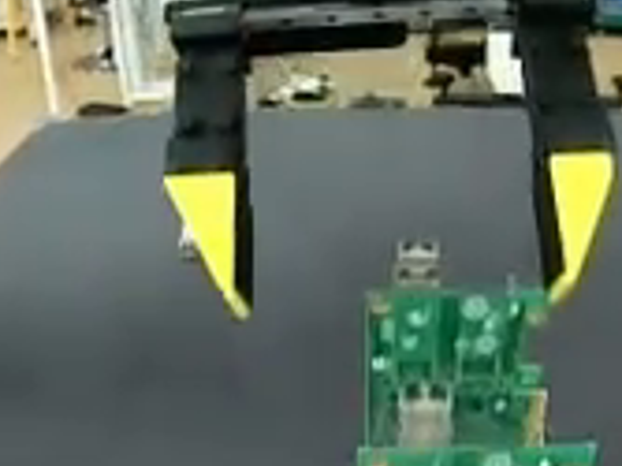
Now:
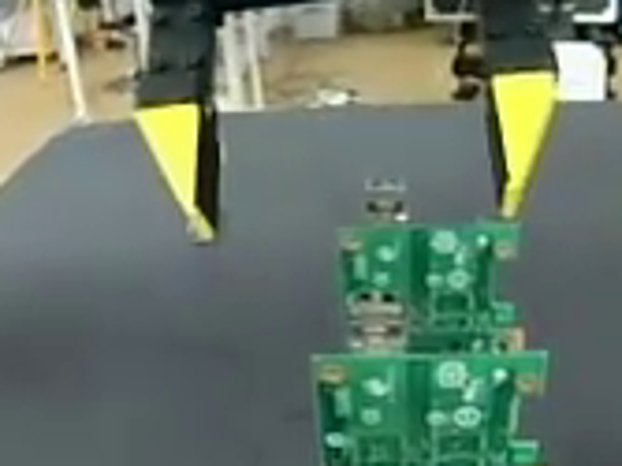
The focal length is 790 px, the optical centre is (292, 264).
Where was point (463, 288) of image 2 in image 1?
[490, 353]
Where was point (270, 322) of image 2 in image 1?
[266, 347]
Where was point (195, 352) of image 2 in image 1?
[190, 378]
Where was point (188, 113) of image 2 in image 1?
[223, 184]
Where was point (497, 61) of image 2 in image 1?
[554, 136]
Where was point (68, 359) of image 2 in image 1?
[59, 383]
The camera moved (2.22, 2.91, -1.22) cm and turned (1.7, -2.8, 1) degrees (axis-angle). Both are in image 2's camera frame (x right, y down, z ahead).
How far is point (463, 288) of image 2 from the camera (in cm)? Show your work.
Same point in image 1: (490, 353)
Lens distortion: small
With the camera's turn undone = (490, 353) rotated by (-1.7, 2.8, -1) degrees = (534, 374)
Shift in y = 374 - 288 = 86 px
Pixels from centre = 374 - 264 = 110 px
Depth = (focal length * move down - pixels from centre * move ahead) / shift = (790 * 2.91 - 110 * (-1.22)) / 86 = (2298.9 - (-134.2)) / 86 = 2433.1 / 86 = 28.3 cm
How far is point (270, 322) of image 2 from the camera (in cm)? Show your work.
Same point in image 1: (266, 347)
Lens distortion: small
With the camera's turn undone = (266, 347) rotated by (-1.7, 2.8, -1) degrees = (306, 371)
Shift in y = 371 - 322 = 49 px
Pixels from centre = 371 - 264 = 107 px
Depth = (focal length * move down - pixels from centre * move ahead) / shift = (790 * 2.91 - 107 * (-1.22)) / 49 = (2298.9 - (-130.54)) / 49 = 2429.44 / 49 = 49.6 cm
